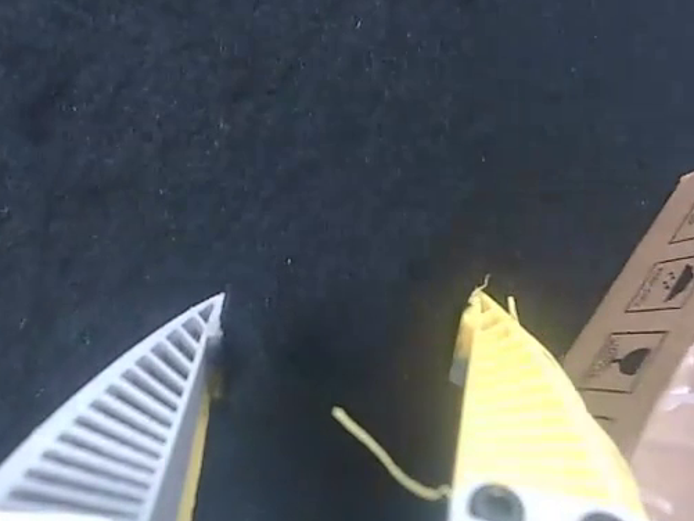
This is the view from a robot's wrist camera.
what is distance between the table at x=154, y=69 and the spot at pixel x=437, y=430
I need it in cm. About 13.8 cm, straight-line.
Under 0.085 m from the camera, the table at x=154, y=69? No
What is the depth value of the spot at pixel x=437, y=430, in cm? That's 19.6 cm.
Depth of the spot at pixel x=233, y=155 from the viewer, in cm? 18.8 cm.
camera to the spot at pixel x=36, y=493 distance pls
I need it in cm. The depth is 8.0 cm.
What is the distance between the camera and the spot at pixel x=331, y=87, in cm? The spot at pixel x=331, y=87 sits about 20.0 cm away.
